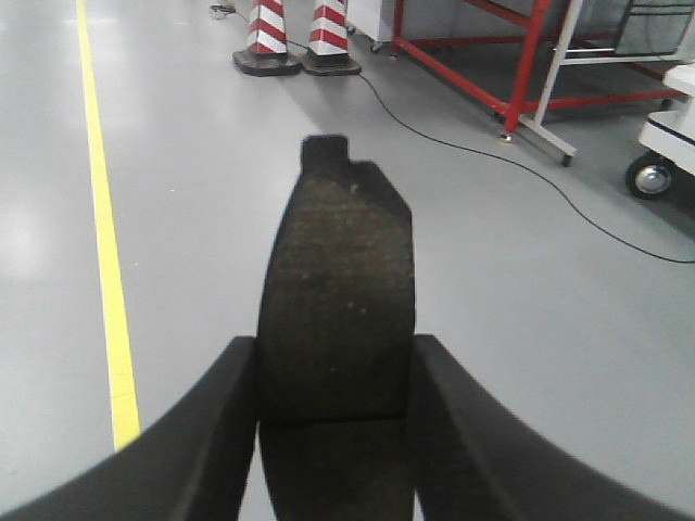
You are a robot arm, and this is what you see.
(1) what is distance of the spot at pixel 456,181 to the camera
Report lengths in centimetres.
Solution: 232 centimeters
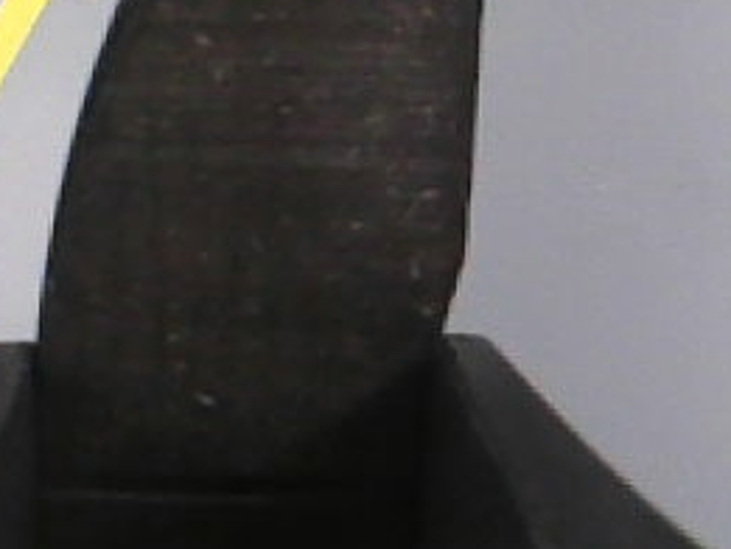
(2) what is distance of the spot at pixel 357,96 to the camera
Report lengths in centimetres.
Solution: 12 centimeters
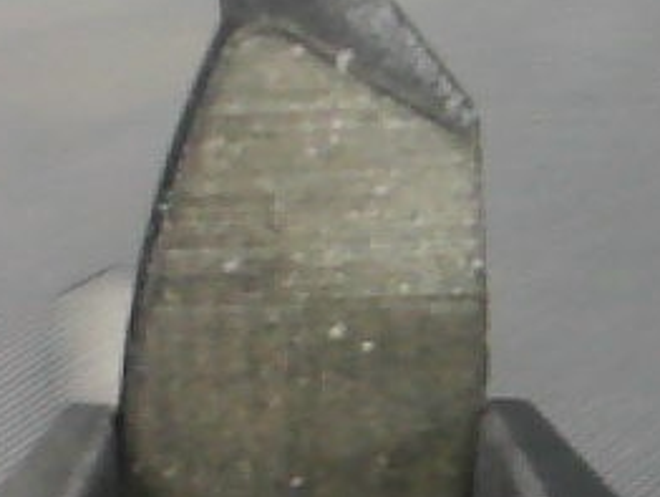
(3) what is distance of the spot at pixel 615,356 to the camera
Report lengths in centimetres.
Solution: 34 centimeters
